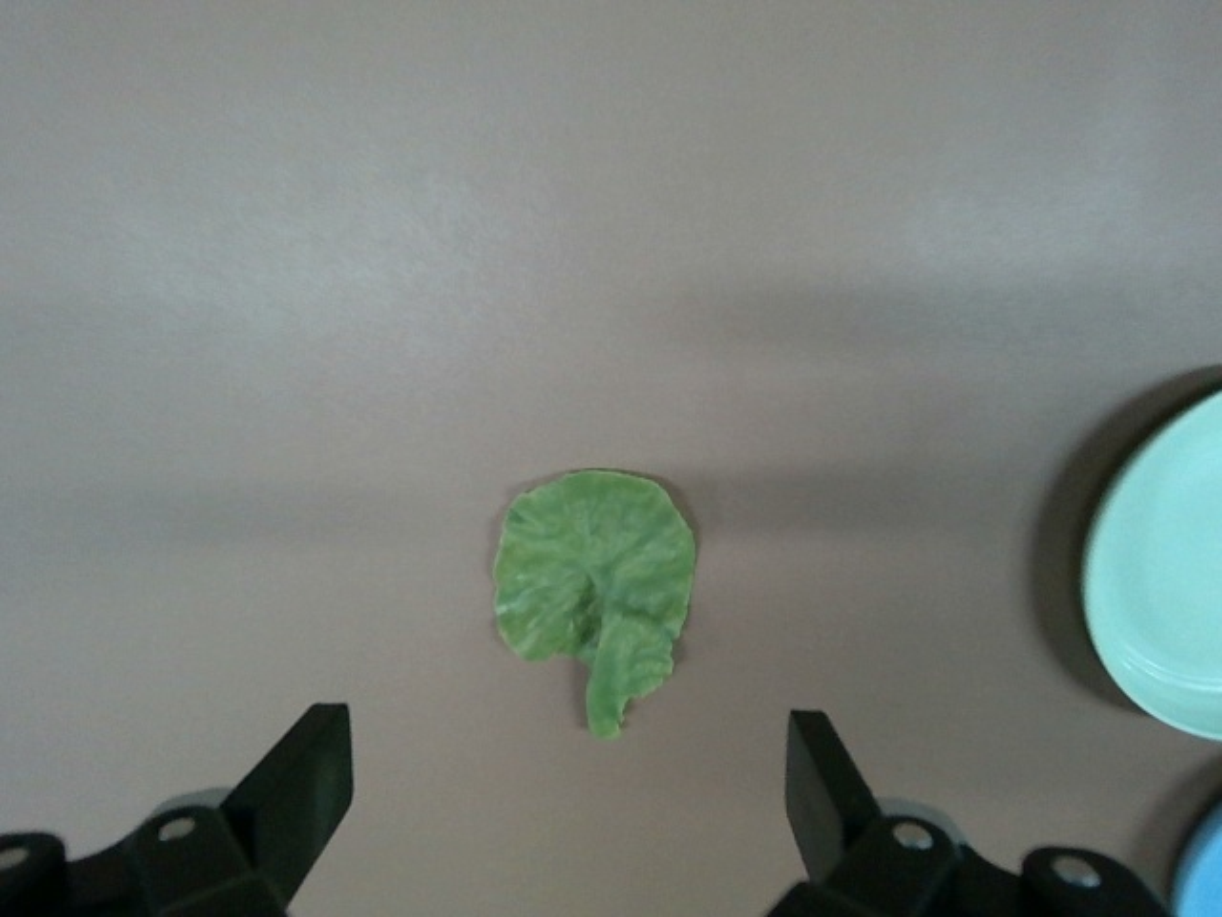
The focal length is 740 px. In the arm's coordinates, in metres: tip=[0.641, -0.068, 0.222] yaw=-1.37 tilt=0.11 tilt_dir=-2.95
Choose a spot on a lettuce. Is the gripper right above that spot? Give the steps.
Lettuce: at (596, 554)
Spot straight below the gripper: (597, 502)
Gap right in the picture ≈ -0.002 m
Gap up in the picture ≈ -0.028 m
Picture right, in the arm's axes = (cos(yaw), sin(yaw)) = (cos(-1.37), sin(-1.37)) = (0.199, -0.980)
Picture up, in the arm's axes = (-sin(yaw), cos(yaw)) = (0.980, 0.199)
Move = gap right × picture right + gap up × picture up = -0.002 × (0.199, -0.980) + (-0.028) × (0.980, 0.199) = (-0.028, -0.004) m
Target = tip + move = (0.641, -0.068) + (-0.028, -0.004) = (0.613, -0.072) m
Distance to move = √((-0.028)² + (-0.004)²) = 0.028 m
Lined up (within 0.02 m)? 0.028 ≥ 0.02, so no
